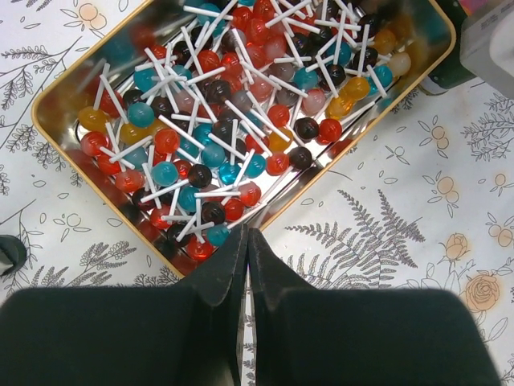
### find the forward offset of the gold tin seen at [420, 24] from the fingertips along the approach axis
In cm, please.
10.3

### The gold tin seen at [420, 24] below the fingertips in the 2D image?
no

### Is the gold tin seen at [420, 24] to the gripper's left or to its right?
right

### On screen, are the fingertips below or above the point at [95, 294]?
above

